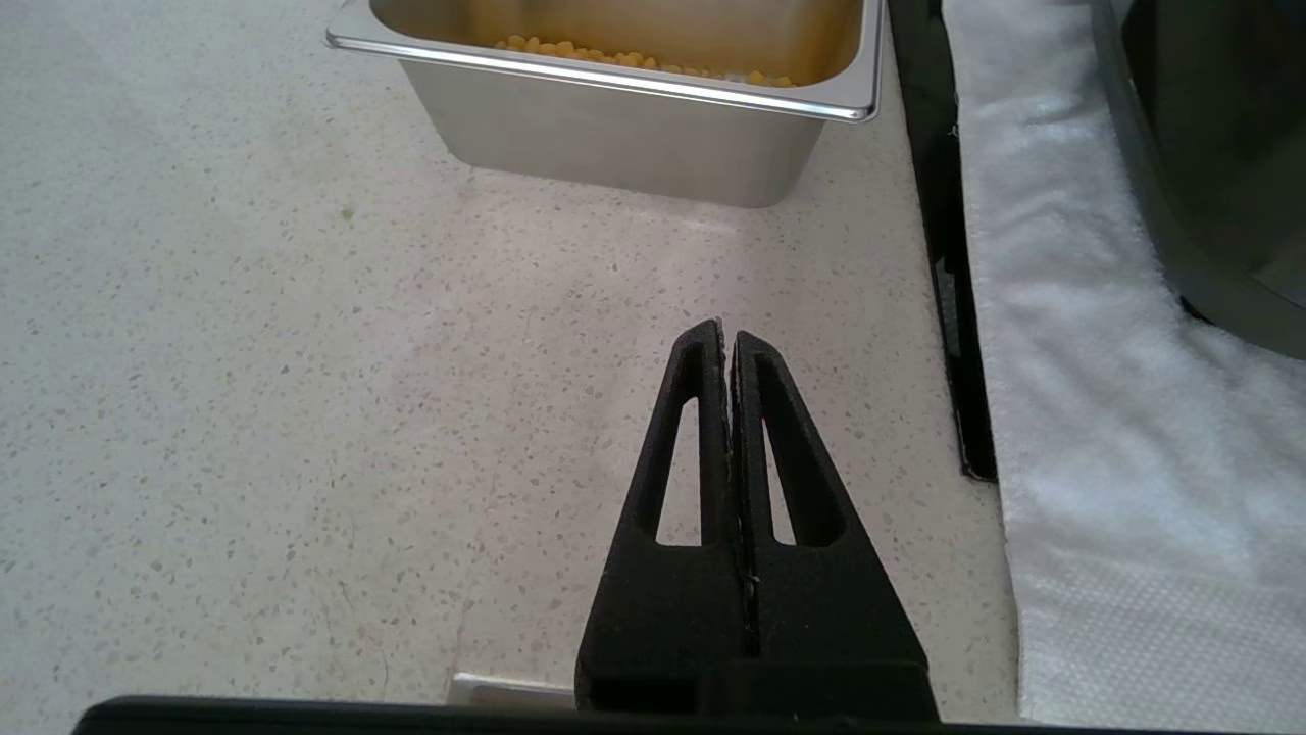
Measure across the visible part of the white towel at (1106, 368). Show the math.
Physical size ~ 12.3 cm
Endpoints: (987, 381), (1265, 351)
Size in pixels = sqrt((1265 - 987)**2 + (381 - 351)**2) = 280 px
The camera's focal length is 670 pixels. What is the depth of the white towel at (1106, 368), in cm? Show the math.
Depth = focal length * physical size / size in pixels = 670 * 12.3 / 280 = 29.4 cm
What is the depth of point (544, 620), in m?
0.247
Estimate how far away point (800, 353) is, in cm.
29.7
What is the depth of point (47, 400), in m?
0.288
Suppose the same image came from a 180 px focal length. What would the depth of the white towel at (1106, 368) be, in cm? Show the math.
Depth = focal length * physical size / size in pixels = 180 * 12.3 / 280 = 7.9 cm
